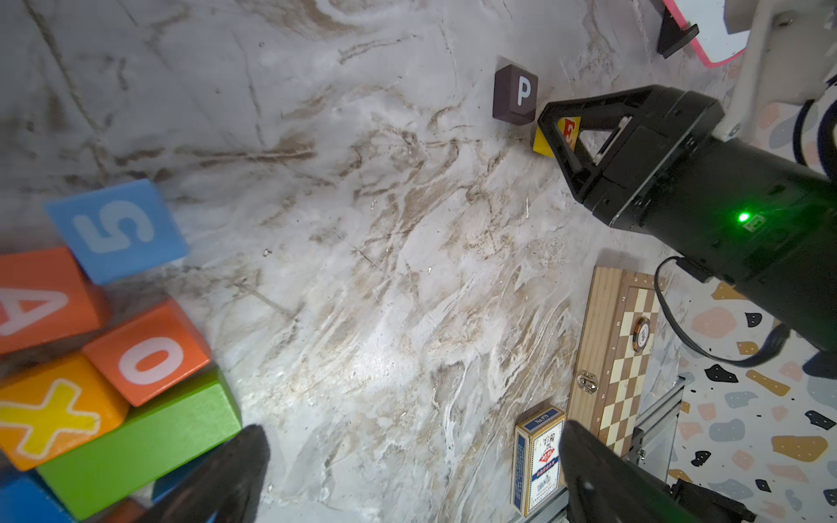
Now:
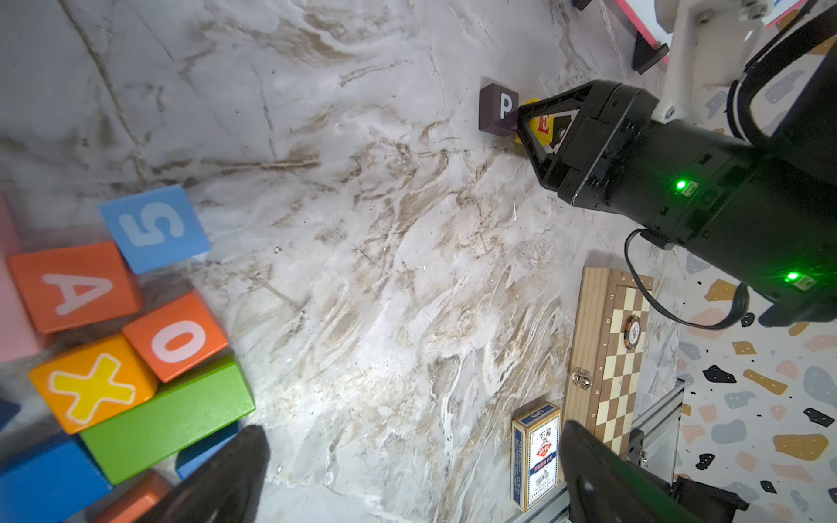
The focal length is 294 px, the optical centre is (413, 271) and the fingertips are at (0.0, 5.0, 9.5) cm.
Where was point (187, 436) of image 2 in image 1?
[164, 464]
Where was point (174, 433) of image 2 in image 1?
[149, 460]
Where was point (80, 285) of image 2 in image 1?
[27, 300]
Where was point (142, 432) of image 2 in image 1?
[111, 462]
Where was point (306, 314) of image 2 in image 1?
[300, 322]
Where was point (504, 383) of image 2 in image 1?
[509, 388]
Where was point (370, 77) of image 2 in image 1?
[373, 54]
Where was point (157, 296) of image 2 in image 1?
[126, 307]
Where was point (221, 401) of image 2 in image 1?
[203, 423]
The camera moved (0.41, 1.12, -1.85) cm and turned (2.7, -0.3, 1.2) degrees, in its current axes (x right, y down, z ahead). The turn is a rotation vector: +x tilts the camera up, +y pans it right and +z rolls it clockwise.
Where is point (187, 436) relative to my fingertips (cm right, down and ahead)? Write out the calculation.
In image 1: (164, 464)
Lens distortion: small
With the camera's turn undone = (164, 464) rotated by (-2.7, 0.3, -1.2) degrees = (163, 489)
Parallax in y = 489 − 436 = 53 px
Pixels from centre = 489 − 271 = 218 px
Depth = (focal length × move down − pixels from centre × move ahead) ÷ parallax = (294 × 1.12 − 218 × (-1.85)) ÷ 53 = (329.28 − (-403.3)) ÷ 53 = 732.58 ÷ 53 = 13.8 cm
Right of the camera ≈ -10.6 cm
Down from the camera ≈ 7.2 cm
From the fingertips = (right, down, depth) − fingertips = (-10.6, 7.2, 13.8) − (0.0, 5.0, 9.5) = (-10.6, 2.2, 4.3) cm
Between the fingers? no
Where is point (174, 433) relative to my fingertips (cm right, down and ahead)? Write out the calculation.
In image 1: (149, 460)
Lens distortion: small
With the camera's turn undone = (149, 460) rotated by (-2.7, 0.3, -1.2) degrees = (147, 485)
Parallax in y = 485 − 433 = 52 px
Pixels from centre = 485 − 271 = 214 px
Depth = (focal length × move down − pixels from centre × move ahead) ÷ parallax = (294 × 1.12 − 214 × (-1.85)) ÷ 52 = (329.28 − (-395.9)) ÷ 52 = 725.18 ÷ 52 = 13.9 cm
Right of the camera ≈ -11.3 cm
Down from the camera ≈ 7.1 cm
From the fingertips = (right, down, depth) − fingertips = (-11.3, 7.1, 13.9) − (0.0, 5.0, 9.5) = (-11.3, 2.1, 4.4) cm
Between the fingers? no
